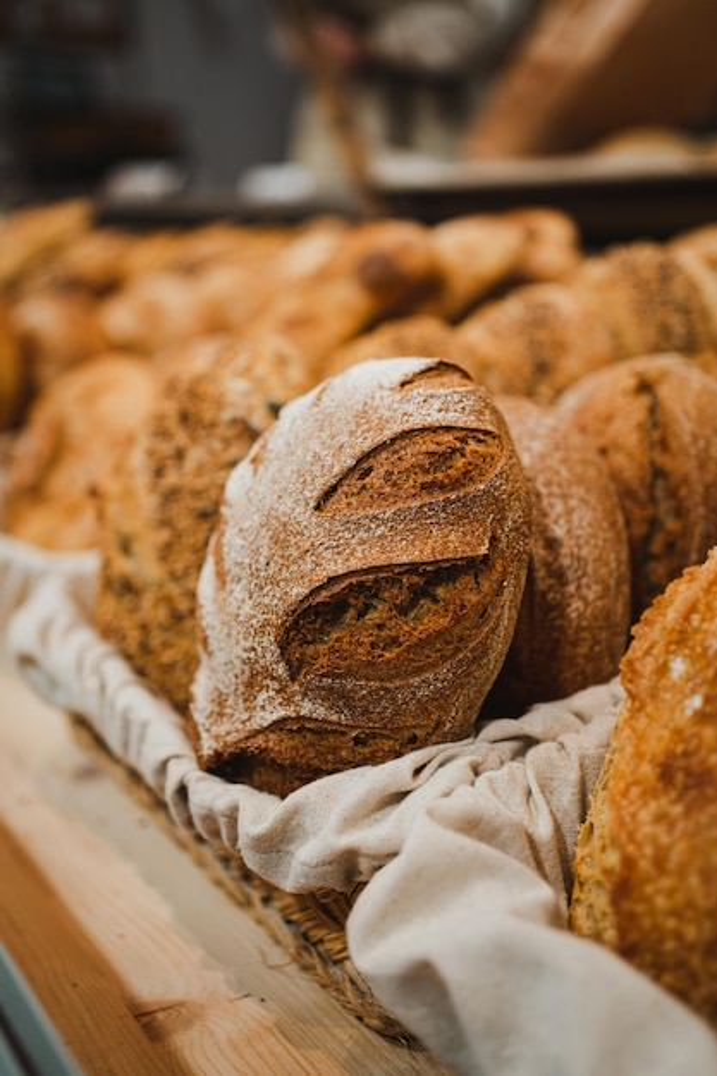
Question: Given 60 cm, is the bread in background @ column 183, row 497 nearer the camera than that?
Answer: No

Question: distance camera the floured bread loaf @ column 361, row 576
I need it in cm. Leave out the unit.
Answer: 74.6

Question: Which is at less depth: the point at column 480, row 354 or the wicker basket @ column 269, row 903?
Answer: wicker basket @ column 269, row 903

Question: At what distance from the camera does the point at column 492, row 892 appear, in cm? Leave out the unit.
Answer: 66.6

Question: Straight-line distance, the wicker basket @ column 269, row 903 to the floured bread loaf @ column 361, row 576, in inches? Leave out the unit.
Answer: 7.3

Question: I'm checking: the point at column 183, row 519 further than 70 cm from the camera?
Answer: Yes

